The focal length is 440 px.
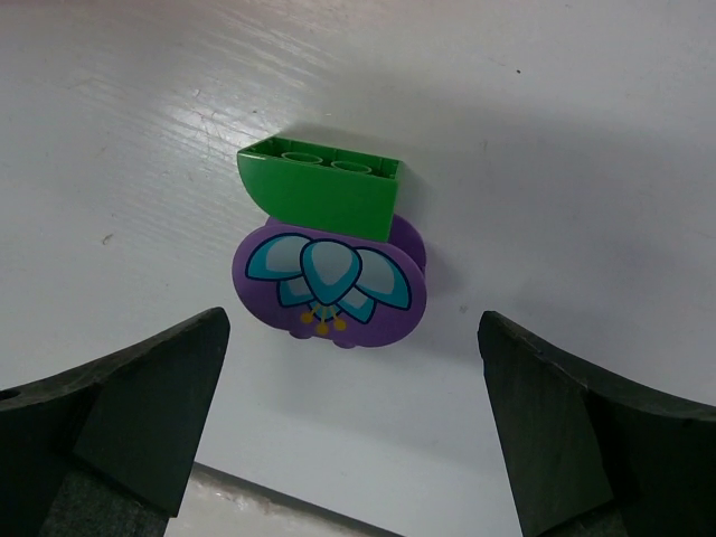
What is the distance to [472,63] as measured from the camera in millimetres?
136

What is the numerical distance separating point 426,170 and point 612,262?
0.244 feet

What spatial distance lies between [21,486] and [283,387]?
13.4cm

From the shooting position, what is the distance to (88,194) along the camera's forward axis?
0.554 feet

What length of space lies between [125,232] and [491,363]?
14.6cm

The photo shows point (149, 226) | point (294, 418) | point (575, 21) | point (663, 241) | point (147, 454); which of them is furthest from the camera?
point (294, 418)

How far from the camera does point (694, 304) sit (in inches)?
6.25

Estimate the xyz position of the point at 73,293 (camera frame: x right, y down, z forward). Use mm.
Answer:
(-127, 12, 188)

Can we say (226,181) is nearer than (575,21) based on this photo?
No

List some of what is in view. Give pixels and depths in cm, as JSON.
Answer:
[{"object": "green brick", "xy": [321, 190], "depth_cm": 11.8}]

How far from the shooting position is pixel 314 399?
0.196 meters

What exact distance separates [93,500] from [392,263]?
0.087 m

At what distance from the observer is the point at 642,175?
143 mm

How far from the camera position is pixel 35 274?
187 millimetres

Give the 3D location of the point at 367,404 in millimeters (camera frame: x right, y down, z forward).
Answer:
(0, 61, 194)

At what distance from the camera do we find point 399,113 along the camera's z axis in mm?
145

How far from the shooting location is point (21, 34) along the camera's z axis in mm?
148

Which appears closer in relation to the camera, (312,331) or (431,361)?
(312,331)
